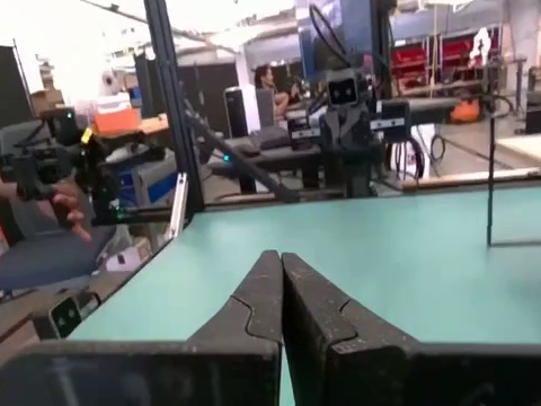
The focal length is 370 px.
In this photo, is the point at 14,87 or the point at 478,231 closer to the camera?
the point at 478,231

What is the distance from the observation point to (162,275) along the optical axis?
0.572 meters

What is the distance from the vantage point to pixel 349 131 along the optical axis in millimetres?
551

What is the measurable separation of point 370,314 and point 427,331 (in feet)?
1.164

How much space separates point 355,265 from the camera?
1.743 feet

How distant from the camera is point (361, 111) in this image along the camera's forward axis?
568mm

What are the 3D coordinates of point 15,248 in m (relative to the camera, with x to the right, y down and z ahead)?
(-1.473, 0.263, 1.989)

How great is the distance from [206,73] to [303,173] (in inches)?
125.52

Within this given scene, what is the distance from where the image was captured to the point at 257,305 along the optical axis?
7.2cm

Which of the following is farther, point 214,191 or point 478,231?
point 214,191

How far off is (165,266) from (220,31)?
4.102 m

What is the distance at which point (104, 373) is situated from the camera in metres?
0.034

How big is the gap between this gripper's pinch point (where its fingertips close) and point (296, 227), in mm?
609

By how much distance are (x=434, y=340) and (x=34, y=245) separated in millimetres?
2220

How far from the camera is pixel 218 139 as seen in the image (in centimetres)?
82.6

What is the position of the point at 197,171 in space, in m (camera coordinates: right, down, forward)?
(-0.172, -0.073, 0.851)

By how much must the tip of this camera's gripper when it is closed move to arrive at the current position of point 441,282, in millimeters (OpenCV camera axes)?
(207, 79, 353)

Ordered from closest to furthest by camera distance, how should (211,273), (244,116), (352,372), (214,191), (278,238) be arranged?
(352,372) → (211,273) → (278,238) → (214,191) → (244,116)

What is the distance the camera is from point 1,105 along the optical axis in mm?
2608

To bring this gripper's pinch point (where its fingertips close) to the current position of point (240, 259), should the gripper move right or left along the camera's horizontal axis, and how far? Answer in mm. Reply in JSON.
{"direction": "left", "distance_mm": 53}

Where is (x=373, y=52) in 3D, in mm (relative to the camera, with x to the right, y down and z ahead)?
(291, -427, 1053)

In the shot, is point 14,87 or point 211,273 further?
point 14,87

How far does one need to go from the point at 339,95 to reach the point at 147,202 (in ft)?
8.548

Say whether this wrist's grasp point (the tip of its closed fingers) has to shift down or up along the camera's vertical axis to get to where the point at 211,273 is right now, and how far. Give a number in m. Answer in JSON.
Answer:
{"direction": "down", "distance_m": 0.090}

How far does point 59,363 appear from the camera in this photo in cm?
3.3

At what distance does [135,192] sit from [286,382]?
282.7 cm

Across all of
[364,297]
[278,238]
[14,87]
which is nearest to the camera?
[364,297]
